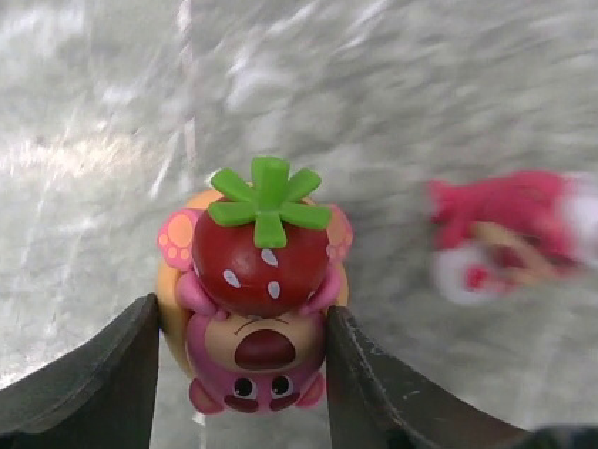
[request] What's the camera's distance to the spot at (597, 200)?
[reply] I'd estimate 15.3 centimetres.
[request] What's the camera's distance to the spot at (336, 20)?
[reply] I'd estimate 19.9 centimetres.
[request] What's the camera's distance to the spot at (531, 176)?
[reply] I'd estimate 16.3 centimetres.
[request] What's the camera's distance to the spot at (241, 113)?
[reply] I'd estimate 19.4 centimetres.
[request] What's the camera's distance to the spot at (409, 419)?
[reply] I'd estimate 7.5 centimetres.
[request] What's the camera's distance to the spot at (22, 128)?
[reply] I'd estimate 18.2 centimetres.
